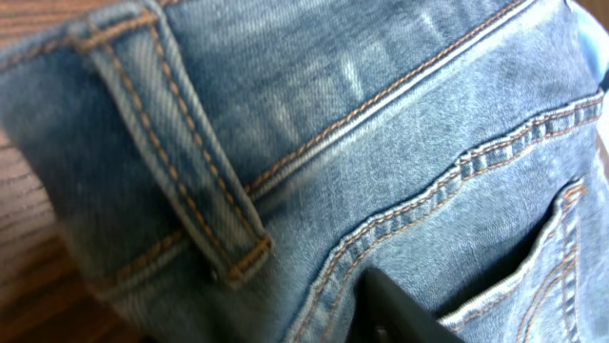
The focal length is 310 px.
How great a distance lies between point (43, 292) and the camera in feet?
0.253

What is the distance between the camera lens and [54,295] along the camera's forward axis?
7.8cm

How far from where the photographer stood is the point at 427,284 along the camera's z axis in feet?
0.328

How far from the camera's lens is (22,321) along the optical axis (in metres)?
0.075

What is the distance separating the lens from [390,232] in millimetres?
90

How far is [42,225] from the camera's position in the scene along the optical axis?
0.079 meters

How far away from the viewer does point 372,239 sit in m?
0.087

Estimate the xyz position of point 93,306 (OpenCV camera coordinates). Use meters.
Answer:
(-0.055, 0.036, 0.081)

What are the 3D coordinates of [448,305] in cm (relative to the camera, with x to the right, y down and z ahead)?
(5.2, 4.8, 10.8)

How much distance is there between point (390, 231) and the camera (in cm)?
9.0

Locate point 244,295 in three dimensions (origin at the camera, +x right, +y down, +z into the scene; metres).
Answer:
(-0.015, 0.032, 0.078)

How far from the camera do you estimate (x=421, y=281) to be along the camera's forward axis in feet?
0.322
